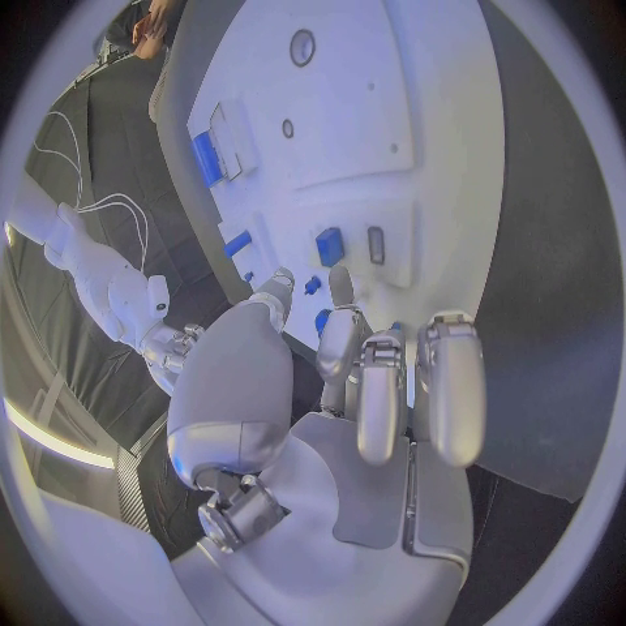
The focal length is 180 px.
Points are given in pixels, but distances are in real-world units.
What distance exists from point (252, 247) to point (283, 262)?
5.4cm

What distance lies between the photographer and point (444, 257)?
94 millimetres

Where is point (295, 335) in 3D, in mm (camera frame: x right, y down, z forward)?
(-43, 37, 361)

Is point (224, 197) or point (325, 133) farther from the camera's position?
point (224, 197)

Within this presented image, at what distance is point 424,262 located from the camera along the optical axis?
0.349 ft

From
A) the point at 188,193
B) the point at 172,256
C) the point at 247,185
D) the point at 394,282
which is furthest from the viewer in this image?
the point at 172,256

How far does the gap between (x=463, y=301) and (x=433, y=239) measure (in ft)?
0.139

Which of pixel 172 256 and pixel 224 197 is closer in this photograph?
pixel 224 197

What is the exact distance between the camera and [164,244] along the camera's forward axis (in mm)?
758

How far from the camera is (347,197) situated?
4.65 inches

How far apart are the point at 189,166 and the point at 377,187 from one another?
1.415 feet

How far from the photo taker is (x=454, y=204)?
0.074 meters

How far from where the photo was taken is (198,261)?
0.977 m

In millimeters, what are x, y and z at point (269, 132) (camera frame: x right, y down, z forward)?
(-41, -126, 121)

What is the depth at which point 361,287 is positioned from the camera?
0.163 m

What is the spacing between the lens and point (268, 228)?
0.686ft

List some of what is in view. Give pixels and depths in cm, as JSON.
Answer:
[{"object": "blue block", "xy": [329, 245], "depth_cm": 13.0}]

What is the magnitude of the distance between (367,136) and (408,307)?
107 mm
